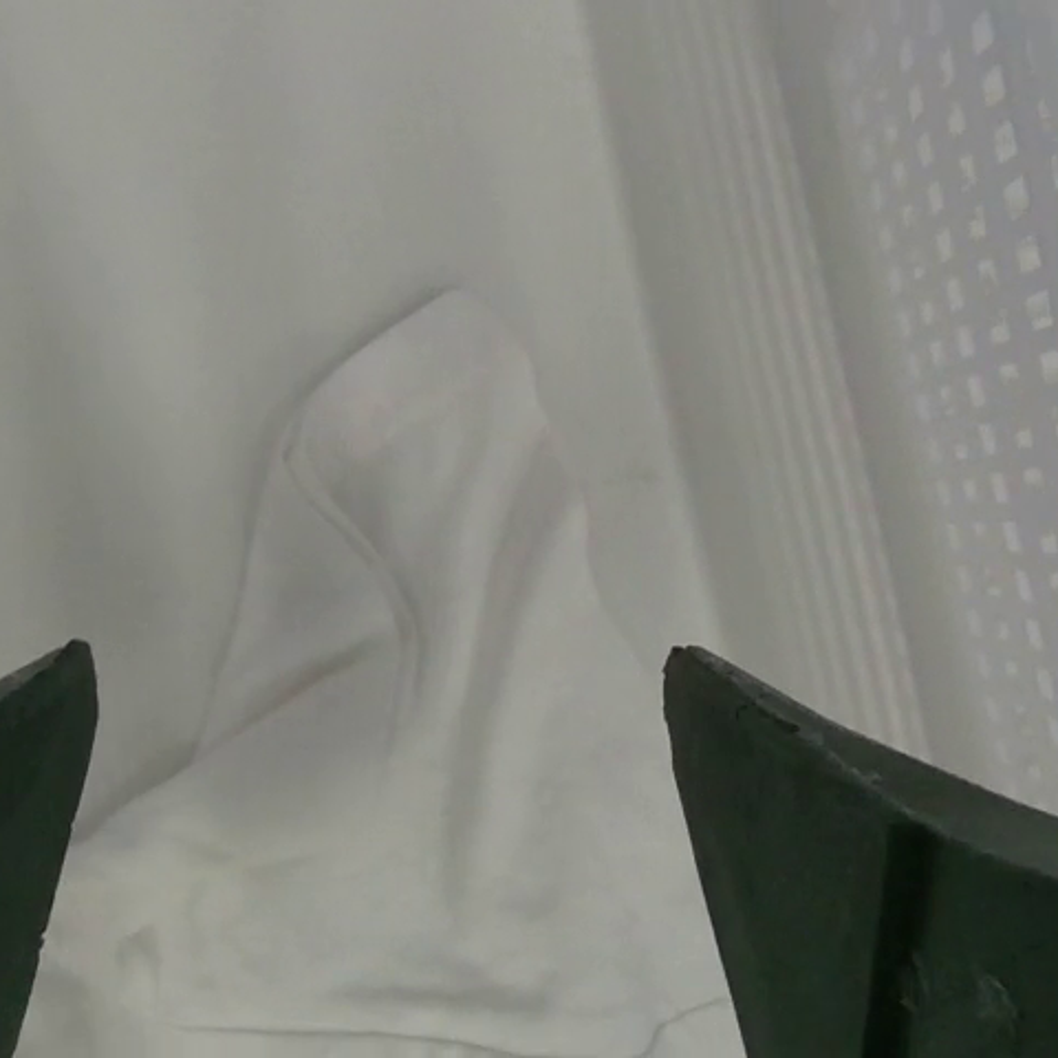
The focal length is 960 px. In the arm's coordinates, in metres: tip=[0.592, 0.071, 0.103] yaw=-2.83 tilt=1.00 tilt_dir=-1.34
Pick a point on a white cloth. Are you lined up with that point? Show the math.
White cloth: pixel (400, 887)
Going straight down, the gripper lands at: (343, 662)
Gap right in the image ≈ 0.014 m
Gap up in the image ≈ -0.053 m
Image right, in the arm's axes = (cos(yaw), sin(yaw)) = (cos(-2.83), sin(-2.83)) = (-0.952, -0.307)
Image up, in the arm's axes = (-sin(yaw), cos(yaw)) = (0.307, -0.952)
Move = gap right × image right + gap up × image up = 0.014 × (-0.952, -0.307) + (-0.053) × (0.307, -0.952) = (-0.030, 0.046) m
Target = tip + move = (0.592, 0.071) + (-0.030, 0.046) = (0.562, 0.117) m
Distance to move = √((-0.030)² + 0.046²) = 0.055 m
Lined up (within 0.02 m)? 0.055 ≥ 0.02, so no
